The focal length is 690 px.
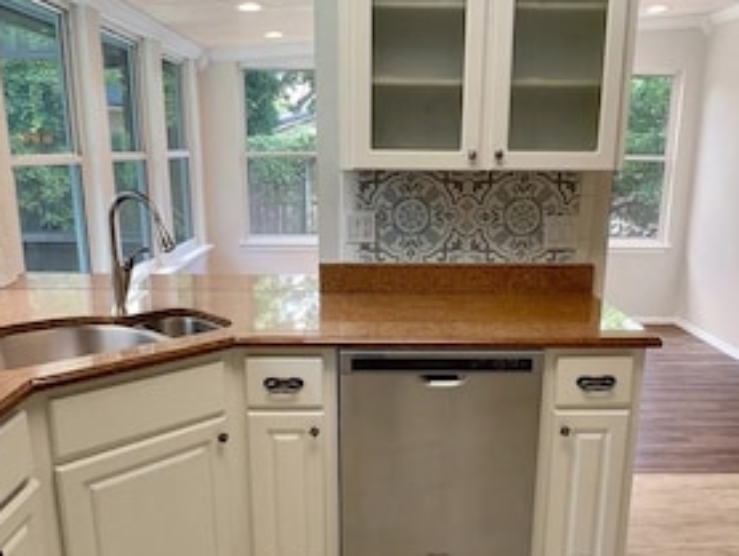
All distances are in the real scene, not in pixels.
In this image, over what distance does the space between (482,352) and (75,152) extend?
8.39 feet

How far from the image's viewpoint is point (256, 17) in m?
4.49

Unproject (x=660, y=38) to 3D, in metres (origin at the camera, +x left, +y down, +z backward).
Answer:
(-2.33, -1.88, -5.61)

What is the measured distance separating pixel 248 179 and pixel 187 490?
4.66 metres

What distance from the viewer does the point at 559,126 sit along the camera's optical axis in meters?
2.20

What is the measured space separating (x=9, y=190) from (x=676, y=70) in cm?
501

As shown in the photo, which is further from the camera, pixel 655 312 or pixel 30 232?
pixel 655 312

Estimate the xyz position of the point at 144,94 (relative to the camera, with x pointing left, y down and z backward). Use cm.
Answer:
(143, -115, -458)

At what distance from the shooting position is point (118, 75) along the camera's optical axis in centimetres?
436

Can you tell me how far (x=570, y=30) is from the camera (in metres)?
2.18

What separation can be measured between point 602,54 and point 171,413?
164 cm

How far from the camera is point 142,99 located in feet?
15.0

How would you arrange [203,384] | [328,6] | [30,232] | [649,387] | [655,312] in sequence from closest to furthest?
[203,384] < [328,6] < [30,232] < [649,387] < [655,312]

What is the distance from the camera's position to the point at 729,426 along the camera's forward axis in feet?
11.9

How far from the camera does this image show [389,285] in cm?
248

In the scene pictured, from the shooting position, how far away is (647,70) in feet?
18.5

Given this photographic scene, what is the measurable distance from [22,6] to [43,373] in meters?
2.22

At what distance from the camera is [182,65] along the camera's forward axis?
5.65 m

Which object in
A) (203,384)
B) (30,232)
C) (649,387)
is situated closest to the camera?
(203,384)

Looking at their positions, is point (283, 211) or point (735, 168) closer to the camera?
point (735, 168)

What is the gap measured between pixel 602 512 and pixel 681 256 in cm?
429

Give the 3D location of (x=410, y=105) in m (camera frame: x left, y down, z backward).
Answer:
(-0.13, -0.53, -2.22)

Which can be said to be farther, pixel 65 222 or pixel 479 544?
pixel 65 222
